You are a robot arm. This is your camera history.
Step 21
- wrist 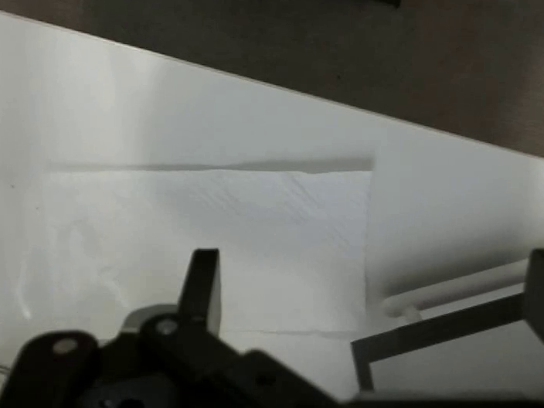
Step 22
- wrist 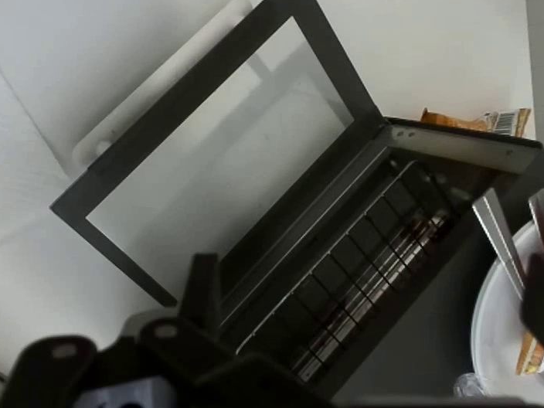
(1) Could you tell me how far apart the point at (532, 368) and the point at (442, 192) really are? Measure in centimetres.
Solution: 16cm
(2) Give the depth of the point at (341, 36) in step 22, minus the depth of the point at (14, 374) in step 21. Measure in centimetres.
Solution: 46cm
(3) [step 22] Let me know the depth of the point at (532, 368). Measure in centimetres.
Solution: 43cm
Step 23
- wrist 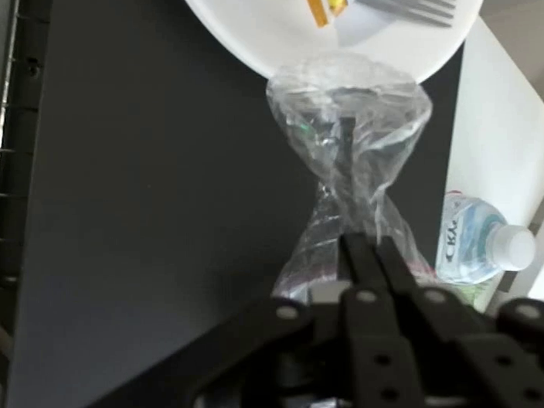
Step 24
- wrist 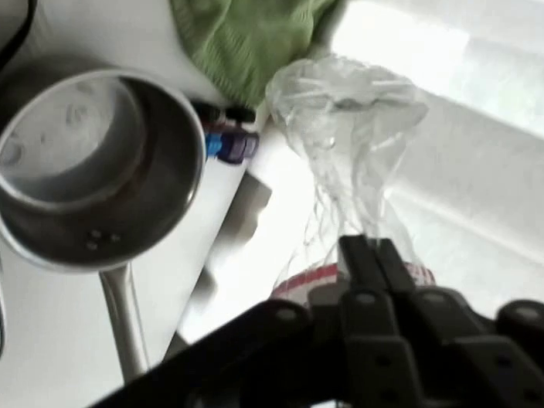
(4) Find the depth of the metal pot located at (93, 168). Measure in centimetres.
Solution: 47cm
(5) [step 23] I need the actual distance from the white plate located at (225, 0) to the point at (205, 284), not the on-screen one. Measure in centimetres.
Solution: 12cm
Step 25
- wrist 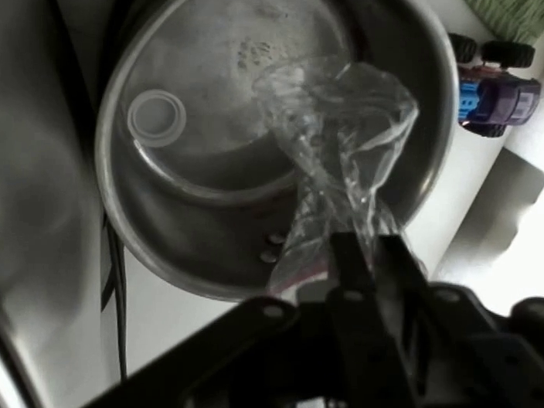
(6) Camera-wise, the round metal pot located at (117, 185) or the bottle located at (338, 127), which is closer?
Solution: The bottle
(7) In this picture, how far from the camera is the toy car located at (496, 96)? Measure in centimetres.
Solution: 31cm
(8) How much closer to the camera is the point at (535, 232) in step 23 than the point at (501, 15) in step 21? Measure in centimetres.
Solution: 43cm
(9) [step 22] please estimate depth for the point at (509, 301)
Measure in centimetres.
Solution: 42cm
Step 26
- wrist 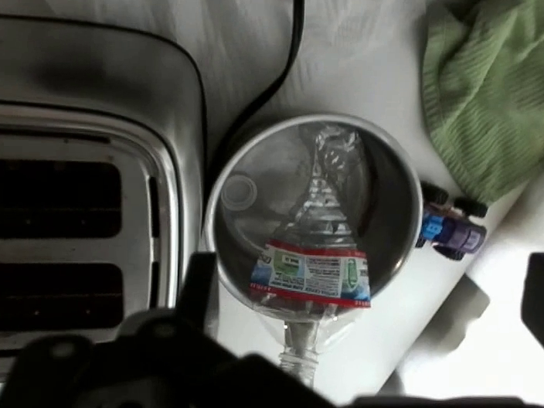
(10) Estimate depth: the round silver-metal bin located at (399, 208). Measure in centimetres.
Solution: 43cm
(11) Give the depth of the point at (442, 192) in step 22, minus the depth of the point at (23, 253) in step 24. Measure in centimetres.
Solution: 12cm
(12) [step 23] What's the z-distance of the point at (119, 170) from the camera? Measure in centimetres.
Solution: 22cm
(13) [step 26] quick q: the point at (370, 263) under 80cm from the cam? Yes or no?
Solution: Yes
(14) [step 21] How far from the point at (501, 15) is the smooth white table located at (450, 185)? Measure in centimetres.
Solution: 74cm
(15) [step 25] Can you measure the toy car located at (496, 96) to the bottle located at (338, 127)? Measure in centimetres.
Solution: 17cm
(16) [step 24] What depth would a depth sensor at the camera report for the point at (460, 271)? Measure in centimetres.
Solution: 43cm
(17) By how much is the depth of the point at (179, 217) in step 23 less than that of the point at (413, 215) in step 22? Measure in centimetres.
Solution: 30cm
